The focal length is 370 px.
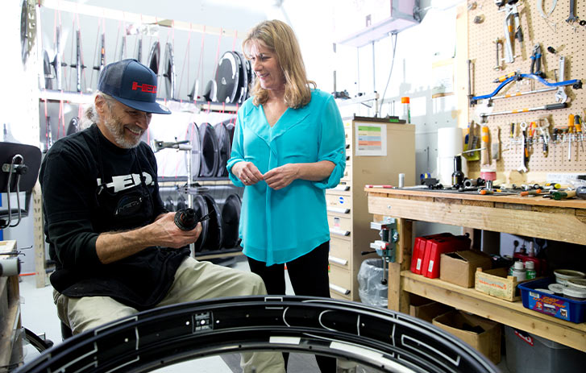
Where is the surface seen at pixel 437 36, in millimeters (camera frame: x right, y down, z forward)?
(1060, -1102, 2732)

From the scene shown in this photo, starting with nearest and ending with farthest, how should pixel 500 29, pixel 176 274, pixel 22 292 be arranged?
pixel 176 274 → pixel 500 29 → pixel 22 292

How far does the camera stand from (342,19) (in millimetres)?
3176

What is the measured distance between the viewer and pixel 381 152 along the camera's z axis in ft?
8.61

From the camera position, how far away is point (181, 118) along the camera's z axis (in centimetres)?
395

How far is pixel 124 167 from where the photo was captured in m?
1.18

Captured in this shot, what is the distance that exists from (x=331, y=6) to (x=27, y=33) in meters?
2.61

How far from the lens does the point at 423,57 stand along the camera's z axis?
286 centimetres

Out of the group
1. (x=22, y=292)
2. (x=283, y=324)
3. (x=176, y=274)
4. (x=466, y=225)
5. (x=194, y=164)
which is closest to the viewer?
(x=283, y=324)

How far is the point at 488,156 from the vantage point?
7.64 ft

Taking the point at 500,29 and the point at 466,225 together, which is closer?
the point at 466,225

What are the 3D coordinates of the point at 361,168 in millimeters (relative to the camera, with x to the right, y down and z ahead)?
(468, -121, 2539)

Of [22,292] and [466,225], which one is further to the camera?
[22,292]

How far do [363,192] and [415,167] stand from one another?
0.61 meters

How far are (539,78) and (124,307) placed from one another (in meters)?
2.25

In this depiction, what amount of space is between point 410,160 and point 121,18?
2903 millimetres

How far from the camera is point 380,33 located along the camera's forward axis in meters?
3.07

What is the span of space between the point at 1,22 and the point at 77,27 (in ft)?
2.22

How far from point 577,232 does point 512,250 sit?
1.11 meters

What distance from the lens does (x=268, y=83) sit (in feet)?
4.36

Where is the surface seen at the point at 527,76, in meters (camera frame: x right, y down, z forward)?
(1.29, -0.61, 2.05)

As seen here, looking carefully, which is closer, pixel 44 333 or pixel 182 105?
pixel 44 333

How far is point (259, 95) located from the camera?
55.7 inches
